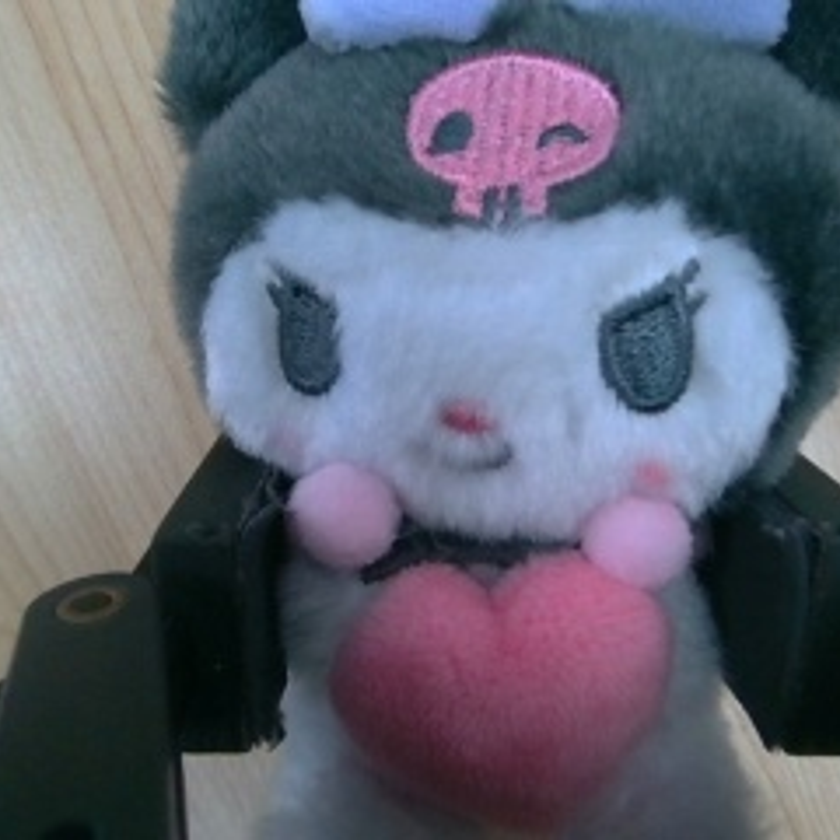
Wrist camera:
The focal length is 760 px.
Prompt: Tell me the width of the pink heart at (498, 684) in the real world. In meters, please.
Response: 0.024 m.

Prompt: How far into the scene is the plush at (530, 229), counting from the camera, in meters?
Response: 0.062 m.

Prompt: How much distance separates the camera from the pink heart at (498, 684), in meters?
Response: 0.062 m.

